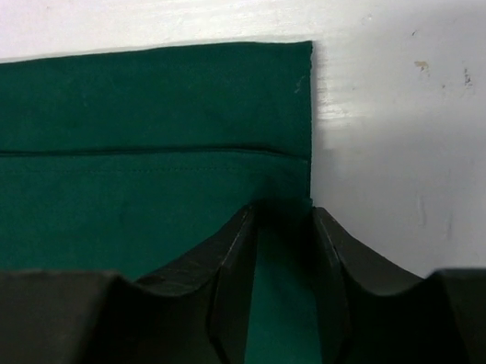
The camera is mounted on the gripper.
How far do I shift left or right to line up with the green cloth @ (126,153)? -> left 6.5 centimetres
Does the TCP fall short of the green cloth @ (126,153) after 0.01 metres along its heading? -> yes
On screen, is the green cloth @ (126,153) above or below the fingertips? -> above
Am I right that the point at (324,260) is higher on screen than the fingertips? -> no
